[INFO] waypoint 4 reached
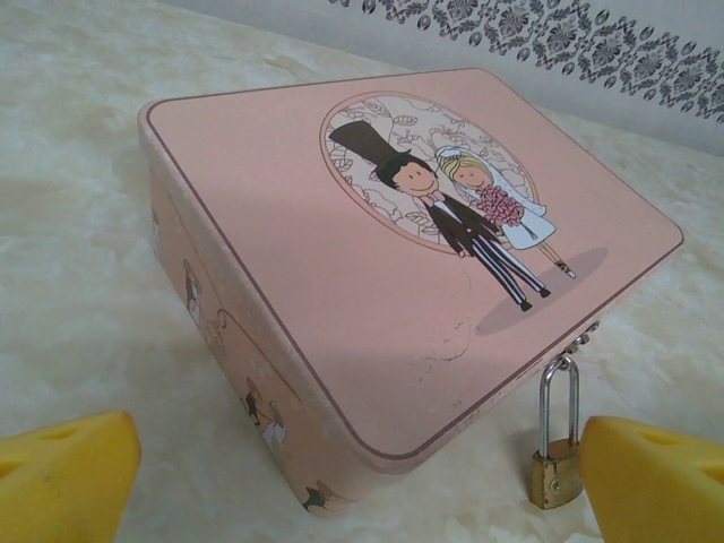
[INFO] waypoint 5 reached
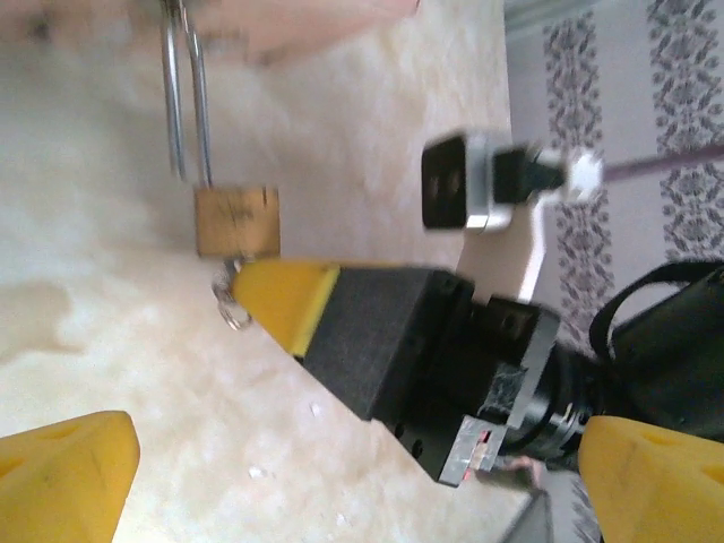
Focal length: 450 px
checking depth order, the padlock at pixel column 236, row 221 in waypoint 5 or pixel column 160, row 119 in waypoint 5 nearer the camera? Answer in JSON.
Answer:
{"estimate": "padlock at pixel column 236, row 221 in waypoint 5"}
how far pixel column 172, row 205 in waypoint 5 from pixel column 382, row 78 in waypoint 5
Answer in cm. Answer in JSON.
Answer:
{"estimate_cm": 22.0}
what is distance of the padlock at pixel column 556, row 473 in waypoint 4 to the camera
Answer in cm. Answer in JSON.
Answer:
{"estimate_cm": 20.9}
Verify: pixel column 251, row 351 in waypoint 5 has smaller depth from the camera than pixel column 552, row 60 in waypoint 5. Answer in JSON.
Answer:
{"estimate": true}
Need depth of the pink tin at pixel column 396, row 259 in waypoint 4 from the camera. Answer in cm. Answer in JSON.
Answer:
{"estimate_cm": 17.4}
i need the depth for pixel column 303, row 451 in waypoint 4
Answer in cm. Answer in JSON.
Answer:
{"estimate_cm": 16.0}
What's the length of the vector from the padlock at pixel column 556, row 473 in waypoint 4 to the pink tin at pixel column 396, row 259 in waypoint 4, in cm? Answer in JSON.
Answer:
{"estimate_cm": 13.2}
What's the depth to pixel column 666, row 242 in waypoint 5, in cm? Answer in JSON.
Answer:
{"estimate_cm": 58.2}
